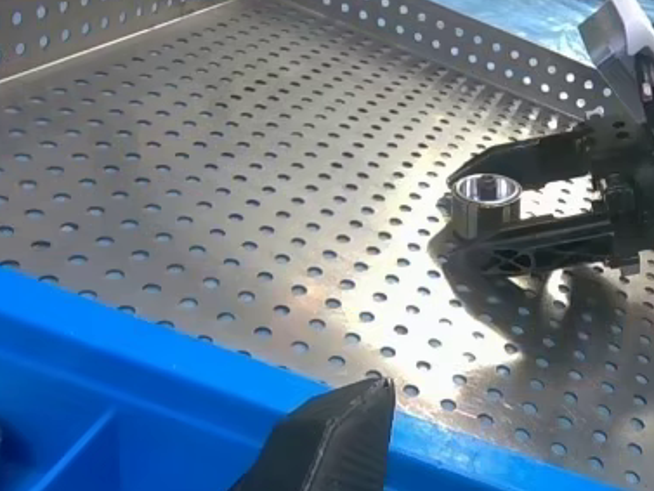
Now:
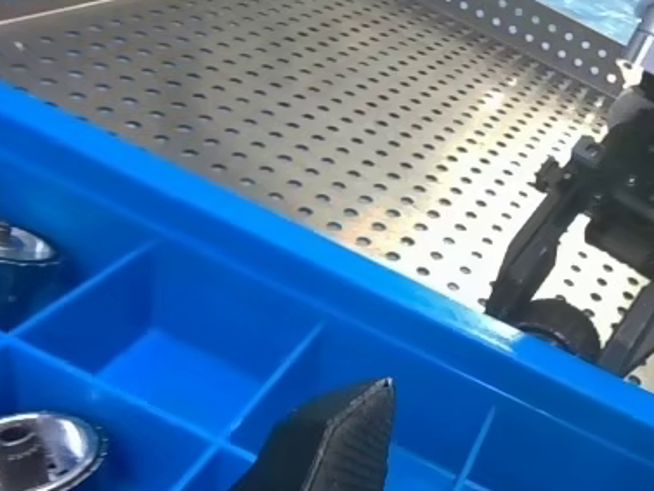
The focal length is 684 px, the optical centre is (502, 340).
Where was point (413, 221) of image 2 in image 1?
[402, 303]
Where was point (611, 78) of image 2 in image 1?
[580, 103]
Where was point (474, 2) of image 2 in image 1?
[428, 32]
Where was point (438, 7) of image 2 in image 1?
[390, 40]
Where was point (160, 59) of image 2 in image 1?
[93, 140]
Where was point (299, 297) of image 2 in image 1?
hidden
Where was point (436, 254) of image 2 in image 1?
[433, 340]
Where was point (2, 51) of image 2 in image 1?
out of view
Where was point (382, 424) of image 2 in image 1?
on the gripper
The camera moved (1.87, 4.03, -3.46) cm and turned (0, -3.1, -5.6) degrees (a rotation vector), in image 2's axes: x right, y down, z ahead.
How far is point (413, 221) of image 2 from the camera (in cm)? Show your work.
In image 1: (402, 303)
Lens distortion: small
Corrected for the turn = (402, 303) rotated by (0, 3.1, 5.6) degrees = (444, 296)
Disparity in y = 296 - 221 = 75 px
Pixels from centre = 296 - 340 = -44 px
Depth = (focal length · move down - pixels from centre · move ahead) / disparity = (684 · 4.03 - (-44) · (-3.46)) / 75 = (2756.52 - 152.24) / 75 = 2604.28 / 75 = 34.7 cm
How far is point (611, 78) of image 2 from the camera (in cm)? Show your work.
In image 1: (580, 103)
Lens distortion: small
Corrected for the turn = (580, 103) rotated by (0, 3.1, 5.6) degrees = (641, 112)
Disparity in y = 112 - 78 = 34 px
Pixels from centre = 112 - 340 = -228 px
Depth = (focal length · move down - pixels from centre · move ahead) / disparity = (684 · 4.03 - (-228) · (-3.46)) / 34 = (2756.52 - 788.88) / 34 = 1967.64 / 34 = 57.9 cm
